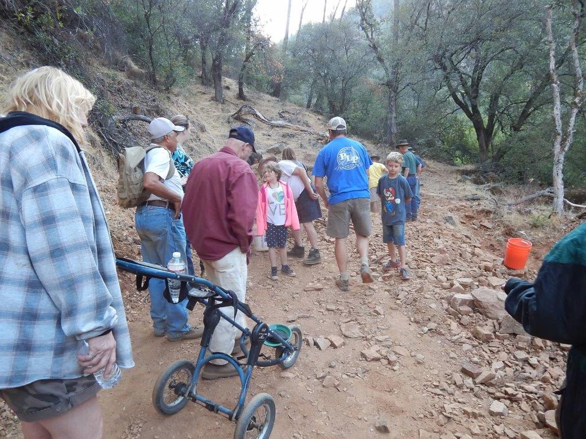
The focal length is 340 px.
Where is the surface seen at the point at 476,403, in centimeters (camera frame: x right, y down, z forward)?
(149, 150, 274)

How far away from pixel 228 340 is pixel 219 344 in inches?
3.2

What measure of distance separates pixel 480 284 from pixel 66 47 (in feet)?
26.7

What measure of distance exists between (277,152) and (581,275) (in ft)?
31.5

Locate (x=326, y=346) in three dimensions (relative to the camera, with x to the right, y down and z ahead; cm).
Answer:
(34, 129, 342)

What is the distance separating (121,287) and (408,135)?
15207mm

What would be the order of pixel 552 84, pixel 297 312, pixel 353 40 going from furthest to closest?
1. pixel 353 40
2. pixel 552 84
3. pixel 297 312

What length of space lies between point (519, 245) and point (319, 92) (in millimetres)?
17527

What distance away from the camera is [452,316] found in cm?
388

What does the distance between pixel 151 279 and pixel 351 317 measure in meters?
2.23

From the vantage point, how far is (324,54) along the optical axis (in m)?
19.9

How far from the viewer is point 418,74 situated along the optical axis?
43.1 ft

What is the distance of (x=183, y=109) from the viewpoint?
10570mm

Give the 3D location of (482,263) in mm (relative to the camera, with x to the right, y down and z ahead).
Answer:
(2986, 696, 5328)

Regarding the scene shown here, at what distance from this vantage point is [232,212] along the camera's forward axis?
254 centimetres

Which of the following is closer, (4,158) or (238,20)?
(4,158)

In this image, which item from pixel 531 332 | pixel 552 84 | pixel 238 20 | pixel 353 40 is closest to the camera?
pixel 531 332

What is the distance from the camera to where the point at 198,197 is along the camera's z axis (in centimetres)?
256

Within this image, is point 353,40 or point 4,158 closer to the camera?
point 4,158

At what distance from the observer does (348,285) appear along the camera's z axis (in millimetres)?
4512

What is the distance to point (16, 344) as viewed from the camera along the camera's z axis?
46.6 inches

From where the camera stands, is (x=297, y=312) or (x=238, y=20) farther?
(x=238, y=20)

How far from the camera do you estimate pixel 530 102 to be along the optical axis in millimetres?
12188
